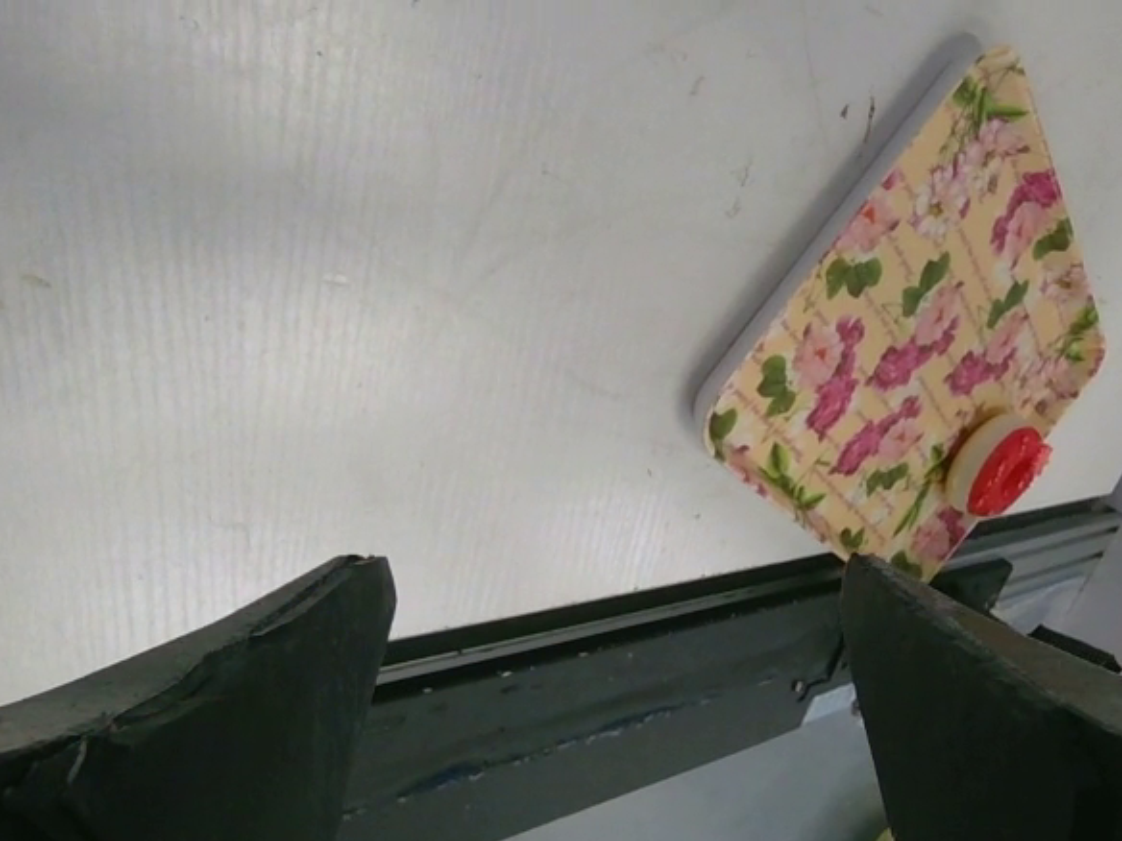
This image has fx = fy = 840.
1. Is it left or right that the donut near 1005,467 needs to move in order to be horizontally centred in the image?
left
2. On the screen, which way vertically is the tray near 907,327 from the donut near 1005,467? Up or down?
up
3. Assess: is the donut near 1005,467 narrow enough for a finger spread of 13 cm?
yep
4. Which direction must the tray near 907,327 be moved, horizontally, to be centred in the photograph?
left
